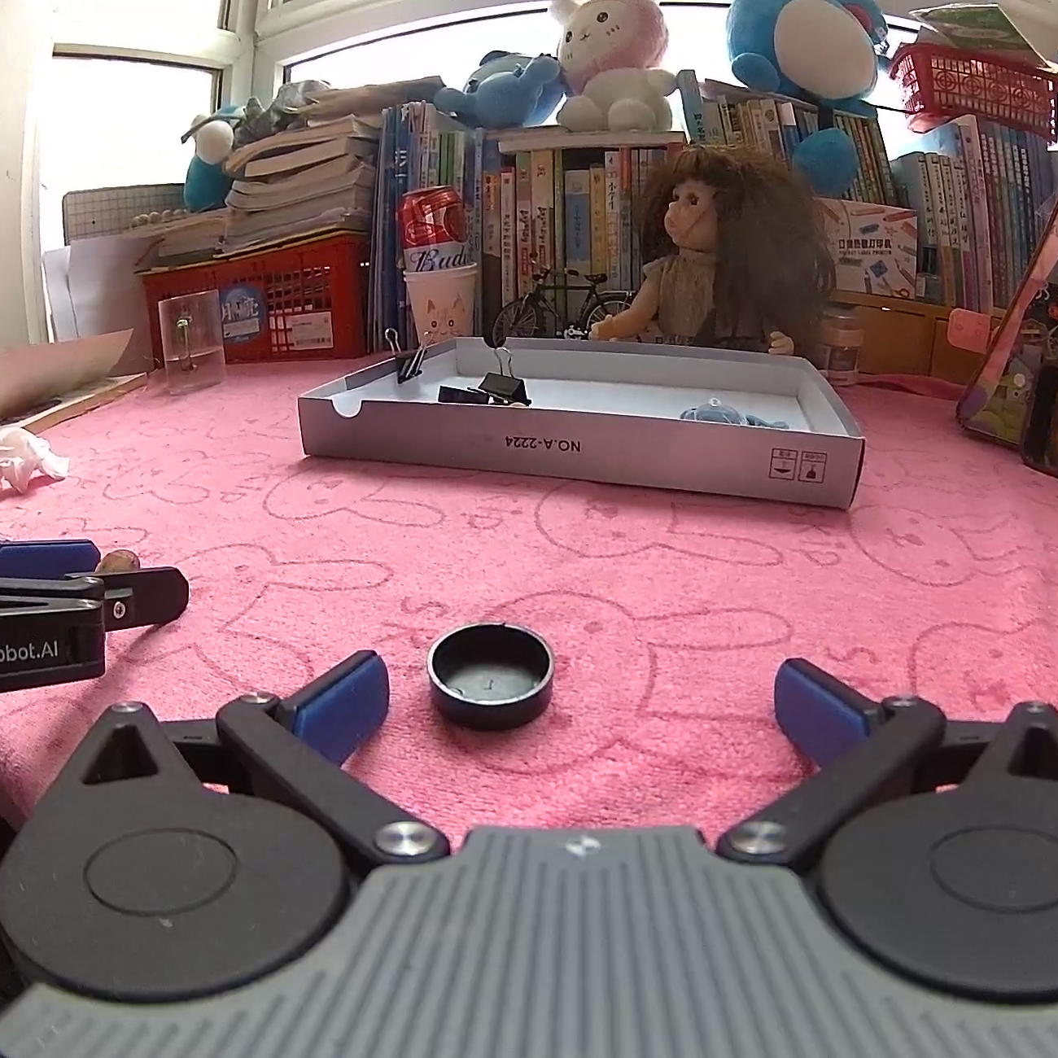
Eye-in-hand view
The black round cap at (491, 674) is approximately 0.033 m in width.
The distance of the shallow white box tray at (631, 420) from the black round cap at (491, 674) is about 0.151 m.
